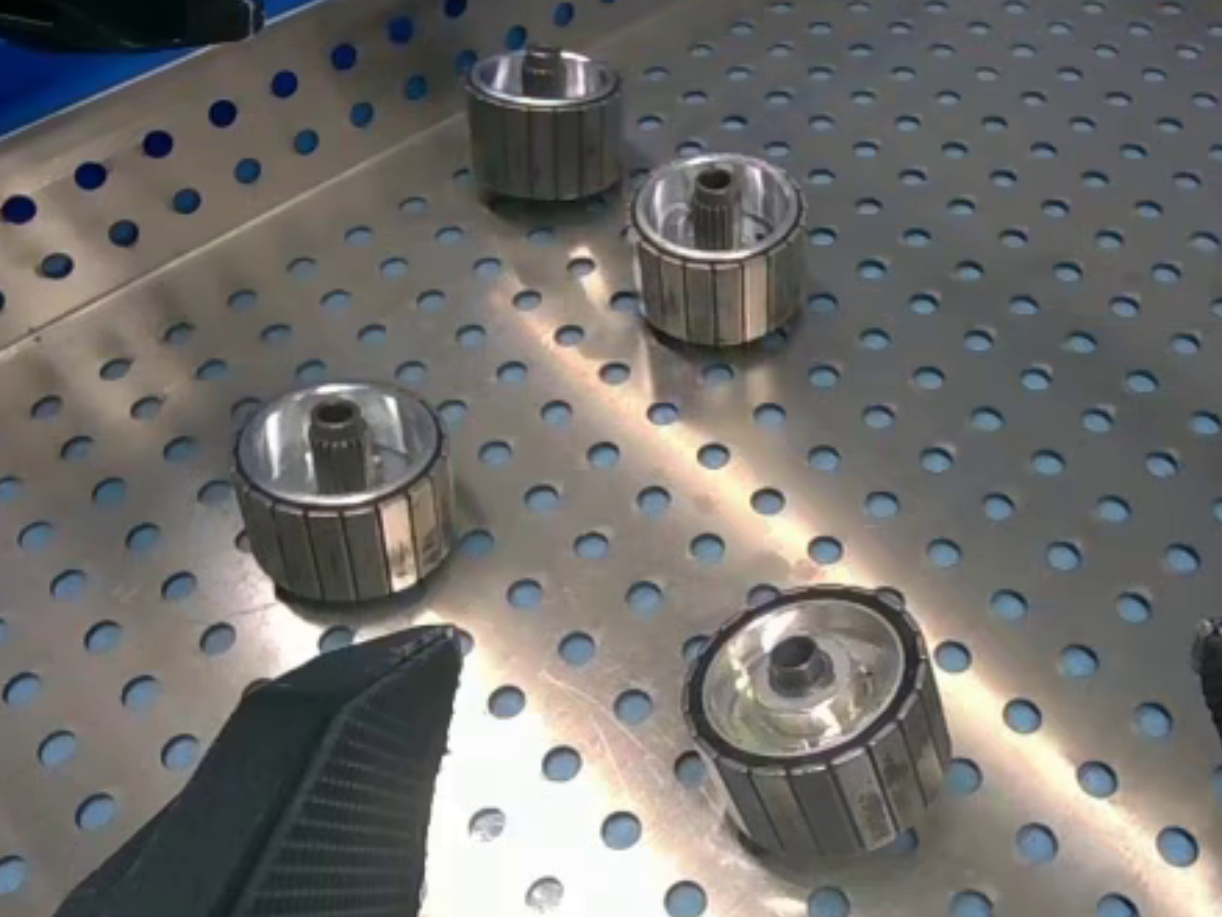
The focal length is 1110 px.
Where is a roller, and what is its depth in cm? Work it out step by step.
Location: (812, 718)
Opposite edges: (784, 596), (853, 857)
Size in pixels = √((853 − 784)² + (857 − 596)²) = 270 px
Physical size ≈ 4.3 cm
Distance = focal length × physical size ÷ size in pixels = 1110 × 4.3 ÷ 270 = 17.7 cm
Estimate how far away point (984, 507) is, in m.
0.225
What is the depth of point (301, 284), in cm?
26.9
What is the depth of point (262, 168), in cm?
27.6
